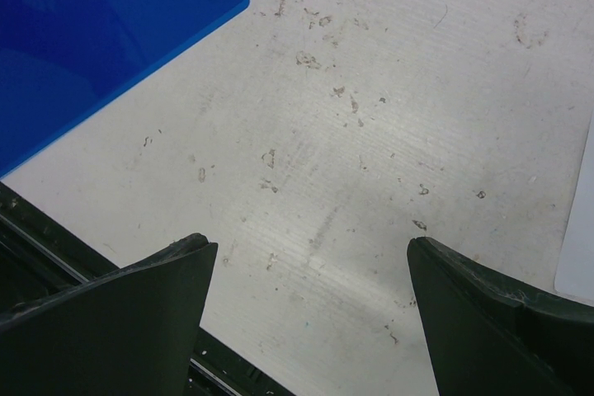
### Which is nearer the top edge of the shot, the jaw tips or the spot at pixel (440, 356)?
The jaw tips are nearer the top of the shot than the spot at pixel (440, 356).

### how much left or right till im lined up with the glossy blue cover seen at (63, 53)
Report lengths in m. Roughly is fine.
Roughly 0.23 m to the left.

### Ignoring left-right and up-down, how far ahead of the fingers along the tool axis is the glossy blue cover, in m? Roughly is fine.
0.24 m along the approach axis.

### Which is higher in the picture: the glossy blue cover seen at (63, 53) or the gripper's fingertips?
In the picture, the glossy blue cover seen at (63, 53) appears higher than the gripper's fingertips.

